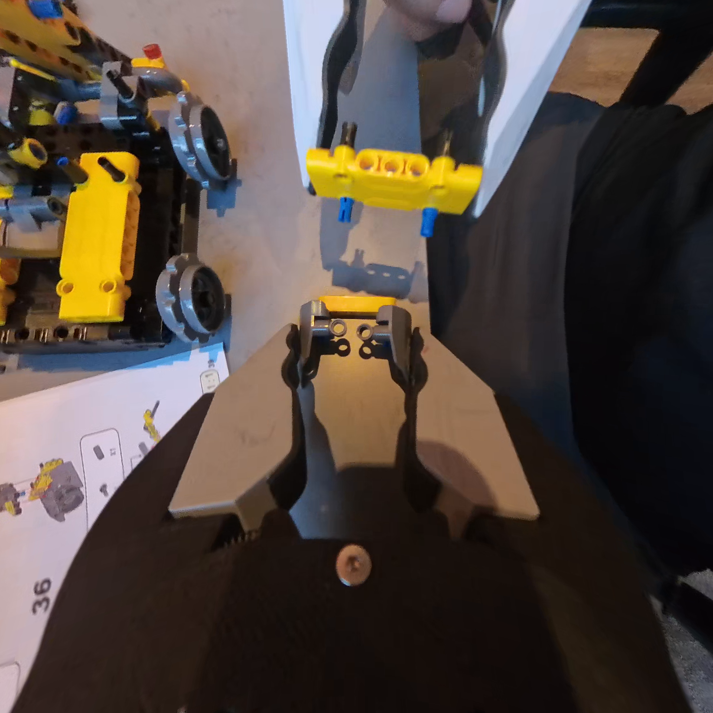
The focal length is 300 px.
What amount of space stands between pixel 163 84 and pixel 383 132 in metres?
0.113

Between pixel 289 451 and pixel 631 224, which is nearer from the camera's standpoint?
pixel 289 451

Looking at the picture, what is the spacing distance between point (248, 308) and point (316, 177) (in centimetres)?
7.9

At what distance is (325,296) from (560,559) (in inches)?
4.61

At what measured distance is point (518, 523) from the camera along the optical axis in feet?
0.196

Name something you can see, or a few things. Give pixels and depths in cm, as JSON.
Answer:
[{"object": "table", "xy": [270, 239], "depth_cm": 16.4}, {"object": "instruction booklet", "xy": [77, 463], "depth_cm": 14.4}, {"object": "half-built yellow vehicle", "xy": [96, 231], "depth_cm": 12.2}, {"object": "grey-and-yellow bracket", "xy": [355, 320], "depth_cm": 14.6}]

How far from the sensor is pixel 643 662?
1.70 inches

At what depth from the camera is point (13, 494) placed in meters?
0.142

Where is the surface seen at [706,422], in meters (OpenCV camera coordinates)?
(0.180, 0.034, 0.154)

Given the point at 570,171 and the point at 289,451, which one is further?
the point at 570,171

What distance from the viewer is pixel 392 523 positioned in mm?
140

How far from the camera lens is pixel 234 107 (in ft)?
0.578

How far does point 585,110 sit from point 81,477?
0.448 m

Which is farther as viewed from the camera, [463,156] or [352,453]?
[463,156]

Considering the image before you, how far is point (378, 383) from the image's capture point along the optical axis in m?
0.151

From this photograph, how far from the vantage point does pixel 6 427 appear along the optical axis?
147mm

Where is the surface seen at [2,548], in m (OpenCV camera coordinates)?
(-0.162, 0.088, 0.137)

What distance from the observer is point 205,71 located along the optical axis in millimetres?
180
